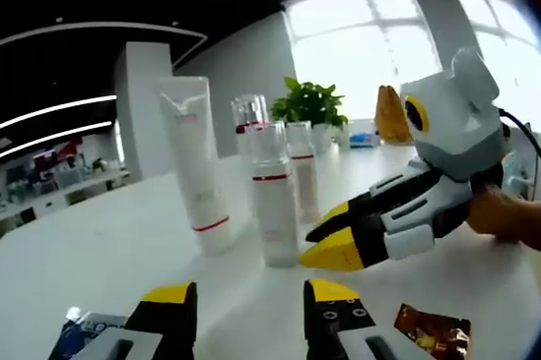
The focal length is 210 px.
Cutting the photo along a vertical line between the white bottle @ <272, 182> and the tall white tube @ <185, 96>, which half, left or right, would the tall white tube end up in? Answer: Left.
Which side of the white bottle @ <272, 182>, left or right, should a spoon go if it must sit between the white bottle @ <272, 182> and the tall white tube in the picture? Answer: Left.
